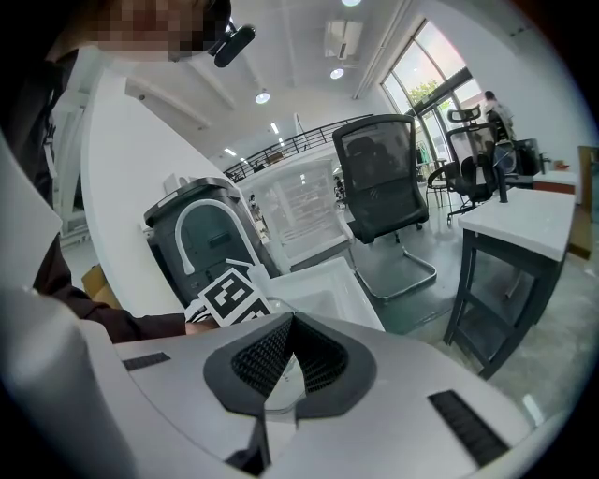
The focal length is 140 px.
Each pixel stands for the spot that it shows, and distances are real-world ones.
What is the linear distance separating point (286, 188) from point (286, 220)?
0.560 feet

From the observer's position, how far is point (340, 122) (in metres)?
4.170

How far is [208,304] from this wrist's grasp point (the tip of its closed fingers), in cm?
11.8

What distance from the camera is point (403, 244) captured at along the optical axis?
3.915 ft

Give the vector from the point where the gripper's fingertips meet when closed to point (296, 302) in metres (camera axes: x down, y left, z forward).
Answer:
(0.116, -0.008, 0.272)

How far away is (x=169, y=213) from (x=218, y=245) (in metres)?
0.322

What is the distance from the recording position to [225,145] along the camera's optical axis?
429.5 centimetres

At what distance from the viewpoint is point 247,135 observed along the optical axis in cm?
430.2

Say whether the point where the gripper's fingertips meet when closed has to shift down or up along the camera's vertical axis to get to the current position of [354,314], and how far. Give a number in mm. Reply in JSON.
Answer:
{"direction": "down", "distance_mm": 85}

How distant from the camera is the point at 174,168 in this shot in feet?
4.920

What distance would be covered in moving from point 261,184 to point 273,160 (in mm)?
5065

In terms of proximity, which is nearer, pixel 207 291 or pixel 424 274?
pixel 207 291

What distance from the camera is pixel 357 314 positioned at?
0.236 m

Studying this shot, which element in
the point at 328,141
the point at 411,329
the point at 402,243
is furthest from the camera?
the point at 328,141

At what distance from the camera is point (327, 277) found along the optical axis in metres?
0.417

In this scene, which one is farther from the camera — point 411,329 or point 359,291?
point 411,329

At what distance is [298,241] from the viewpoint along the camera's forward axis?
0.796m

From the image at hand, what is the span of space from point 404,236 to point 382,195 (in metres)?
0.958

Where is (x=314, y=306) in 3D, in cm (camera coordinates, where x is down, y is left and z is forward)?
(17.5, -4.9, 36.5)

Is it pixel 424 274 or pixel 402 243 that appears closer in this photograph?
pixel 424 274

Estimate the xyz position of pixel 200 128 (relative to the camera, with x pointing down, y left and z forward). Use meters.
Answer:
(-3.915, 3.261, 3.481)

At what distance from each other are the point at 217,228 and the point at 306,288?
52.8 centimetres

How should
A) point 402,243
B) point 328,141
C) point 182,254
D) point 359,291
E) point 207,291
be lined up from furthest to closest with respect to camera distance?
point 328,141 > point 402,243 > point 182,254 > point 359,291 > point 207,291

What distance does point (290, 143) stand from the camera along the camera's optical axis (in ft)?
15.150

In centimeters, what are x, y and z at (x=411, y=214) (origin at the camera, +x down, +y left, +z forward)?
(-15.4, -63.5, 64.2)

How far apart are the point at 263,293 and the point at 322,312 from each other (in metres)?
0.177

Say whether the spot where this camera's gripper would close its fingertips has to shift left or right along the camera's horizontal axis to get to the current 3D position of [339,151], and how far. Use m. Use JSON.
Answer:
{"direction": "right", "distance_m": 0.209}
